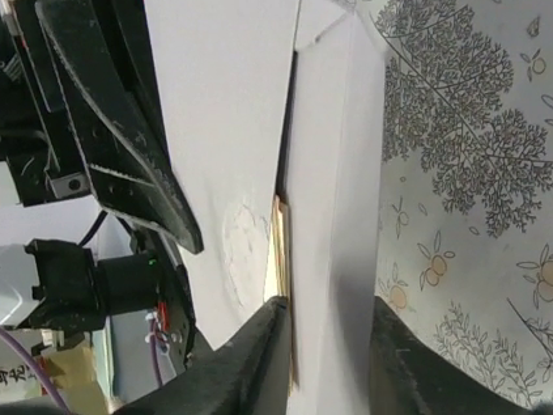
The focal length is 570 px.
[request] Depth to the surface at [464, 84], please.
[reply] About 23.5 cm.
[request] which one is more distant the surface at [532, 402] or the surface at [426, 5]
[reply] The surface at [426, 5].
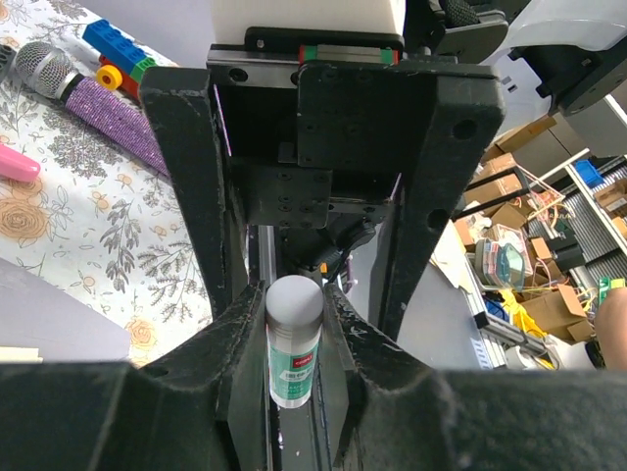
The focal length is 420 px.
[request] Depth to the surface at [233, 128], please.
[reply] About 16.3 cm.
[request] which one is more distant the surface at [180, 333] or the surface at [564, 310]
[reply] The surface at [564, 310].
